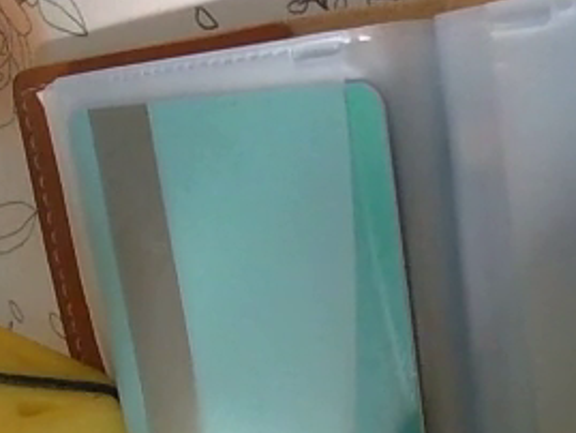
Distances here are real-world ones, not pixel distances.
As the crow flies, the spot at (547,127) to the spot at (388,116) is 1.7 centimeters.
Measured in 3D, the distance from the spot at (512,13) to the spot at (82,31) is 7.4 centimeters.
The photo places the spot at (352,217) at a depth of 8.8 centimeters.
Seen from the camera, the spot at (82,31) lies at a depth of 12.8 centimeters.
The spot at (521,127) has a depth from the camera of 7.5 centimeters.
Along the camera's viewing axis, the spot at (547,127) is 7.4 centimeters out.
